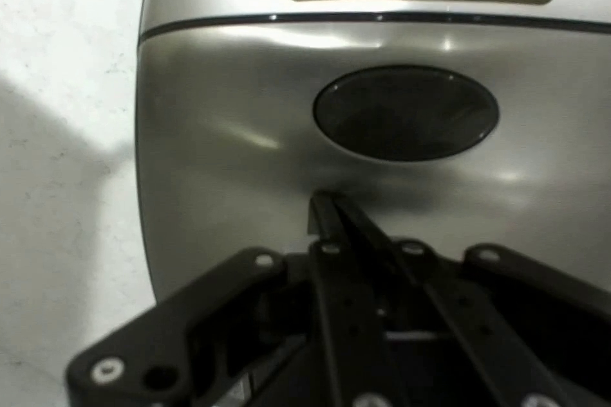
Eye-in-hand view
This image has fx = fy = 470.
- If the image were flipped only top to bottom, which side of the lid would the dark oval button @ 407,113 be on, right or left?
- Right.
- Shifting my gaze from the dark oval button @ 407,113 to the lid in this shot, do my eyes move right or left?
- Left.
